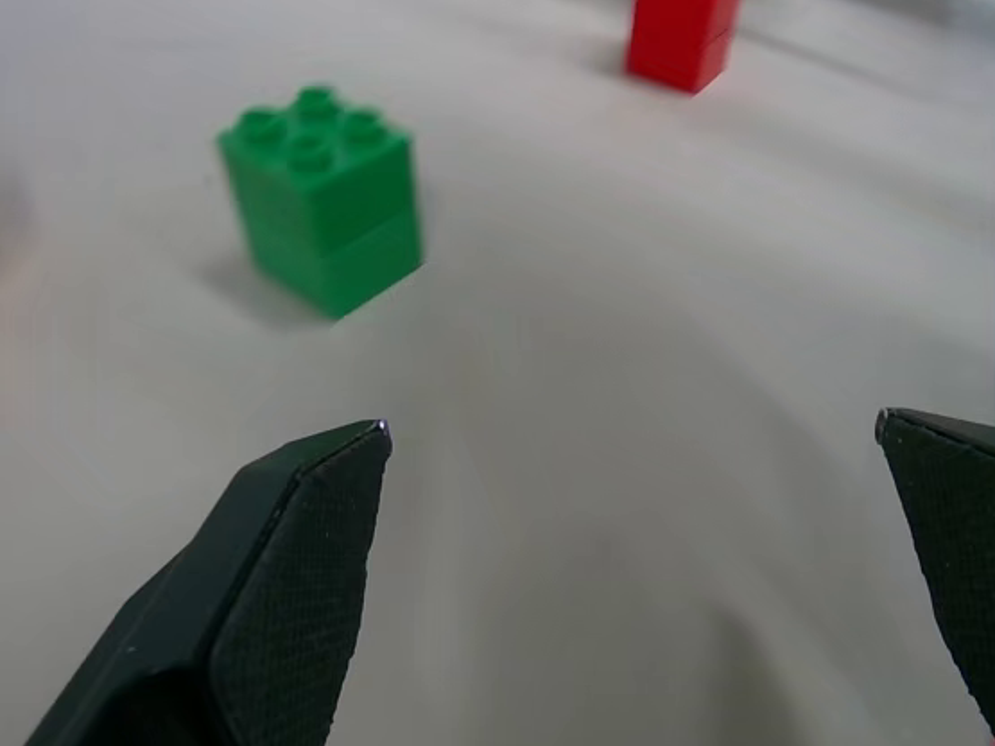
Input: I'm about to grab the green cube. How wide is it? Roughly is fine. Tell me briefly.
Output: Around 5 cm across.
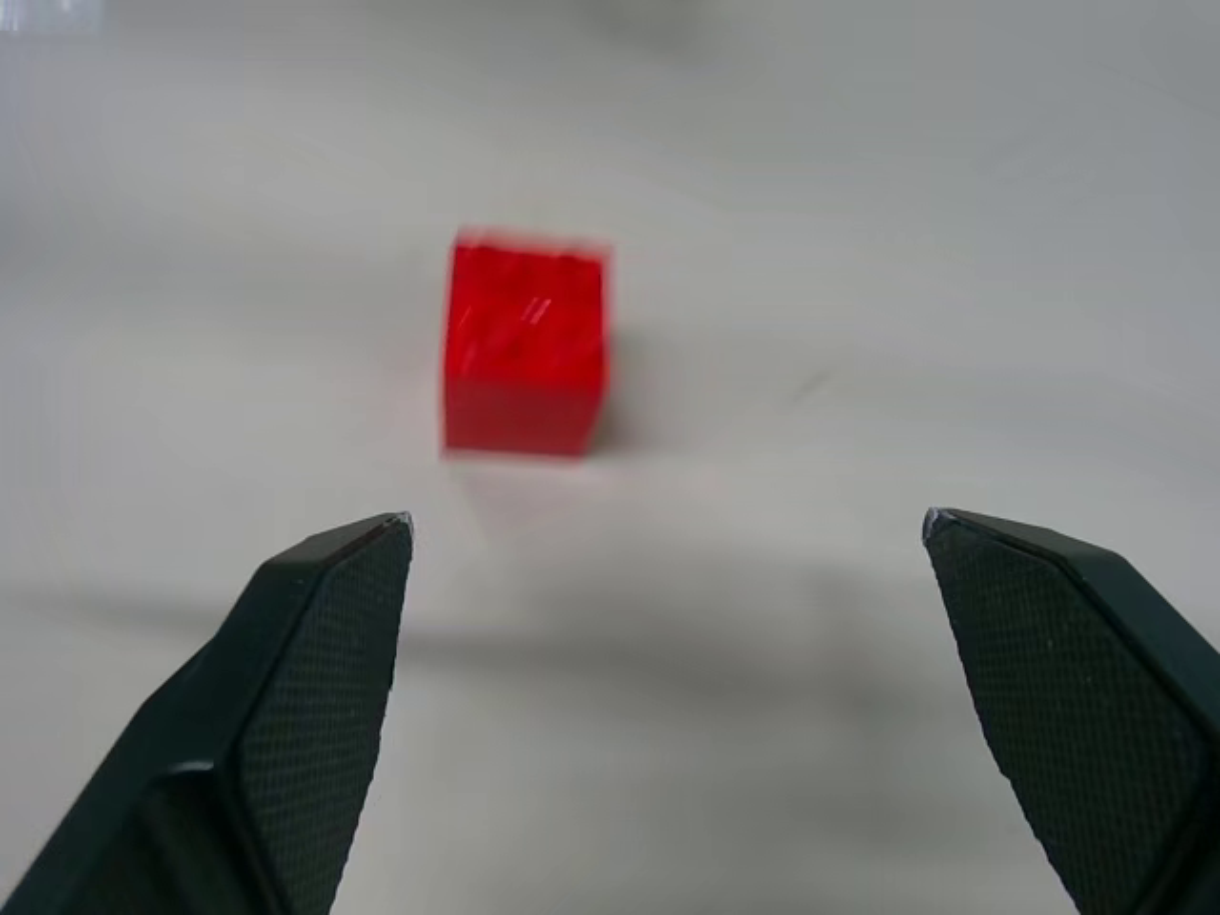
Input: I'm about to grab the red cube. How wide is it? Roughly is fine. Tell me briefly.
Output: Around 3 cm across.
